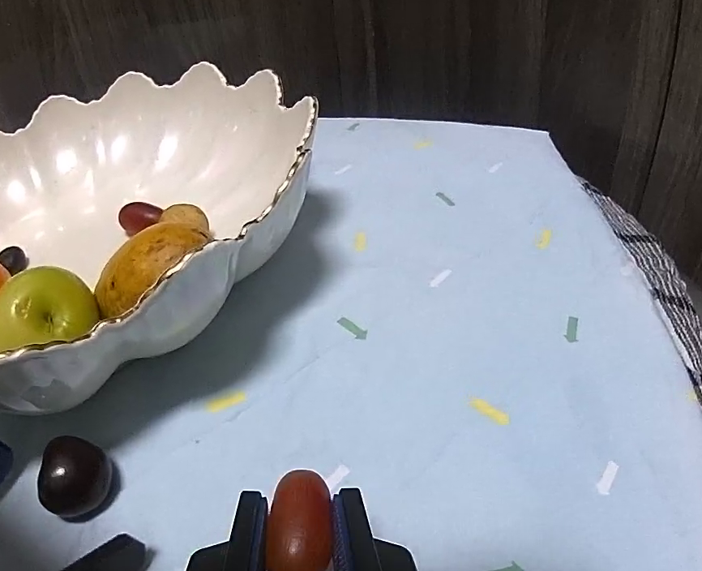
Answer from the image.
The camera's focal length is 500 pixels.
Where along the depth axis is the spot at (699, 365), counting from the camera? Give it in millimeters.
Approx. 184mm.
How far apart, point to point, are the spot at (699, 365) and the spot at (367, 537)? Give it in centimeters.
Approx. 18.2cm.
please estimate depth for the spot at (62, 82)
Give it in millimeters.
Approx. 416mm.
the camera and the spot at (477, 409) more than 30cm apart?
Nope.
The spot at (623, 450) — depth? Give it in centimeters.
Approx. 15.1cm.
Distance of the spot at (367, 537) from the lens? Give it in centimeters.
Approx. 9.0cm.
